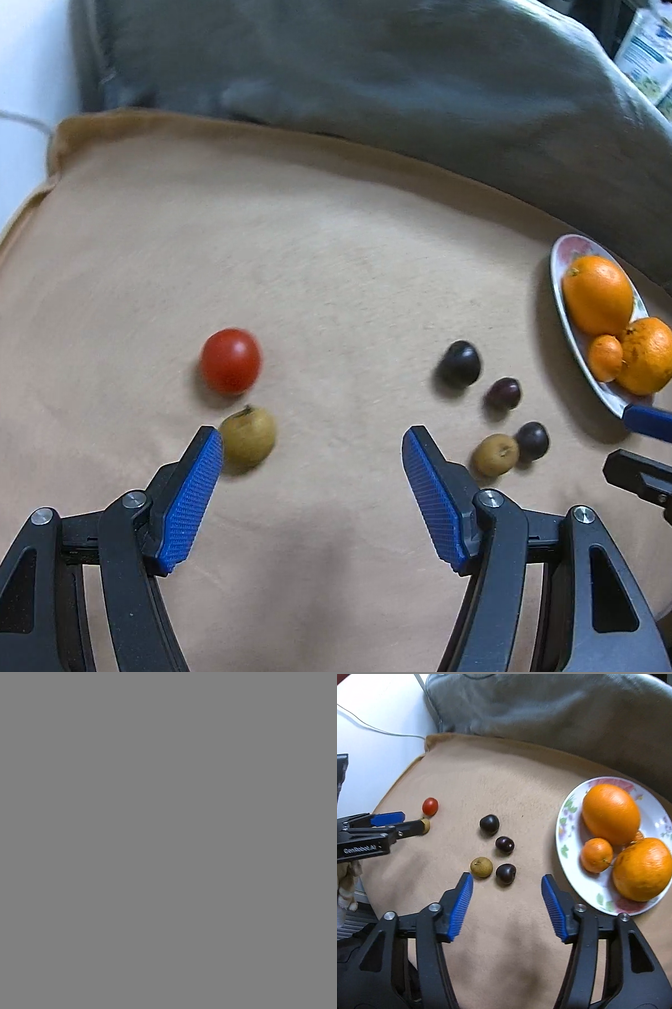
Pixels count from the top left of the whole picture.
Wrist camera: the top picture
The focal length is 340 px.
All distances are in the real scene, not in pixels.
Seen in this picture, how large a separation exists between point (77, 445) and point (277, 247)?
6.76 inches

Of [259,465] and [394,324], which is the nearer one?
[259,465]

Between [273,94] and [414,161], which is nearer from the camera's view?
[273,94]

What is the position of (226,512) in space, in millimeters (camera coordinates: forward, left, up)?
(144, 53, -86)

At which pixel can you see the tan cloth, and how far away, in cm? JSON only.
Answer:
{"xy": [297, 263], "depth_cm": 21.1}

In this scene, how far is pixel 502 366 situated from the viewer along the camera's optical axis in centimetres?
21.4

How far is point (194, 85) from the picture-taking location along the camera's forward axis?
0.689ft

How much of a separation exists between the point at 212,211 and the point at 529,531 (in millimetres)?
242

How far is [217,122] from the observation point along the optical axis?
0.23 metres

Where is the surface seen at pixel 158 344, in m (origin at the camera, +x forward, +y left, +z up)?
(0.171, 0.098, -0.005)

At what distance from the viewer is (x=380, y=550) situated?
0.15 metres

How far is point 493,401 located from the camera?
0.20m

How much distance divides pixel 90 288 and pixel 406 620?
0.27 meters

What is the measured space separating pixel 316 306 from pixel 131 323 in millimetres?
111

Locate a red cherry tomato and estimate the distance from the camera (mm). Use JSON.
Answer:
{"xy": [230, 359], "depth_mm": 156}

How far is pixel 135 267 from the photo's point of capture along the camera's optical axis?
0.18 m

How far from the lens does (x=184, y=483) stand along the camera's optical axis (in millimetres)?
80

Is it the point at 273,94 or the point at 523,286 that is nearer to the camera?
the point at 273,94

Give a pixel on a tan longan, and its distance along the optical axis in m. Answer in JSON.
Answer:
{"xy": [250, 437], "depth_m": 0.146}

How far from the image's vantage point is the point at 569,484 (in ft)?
0.62
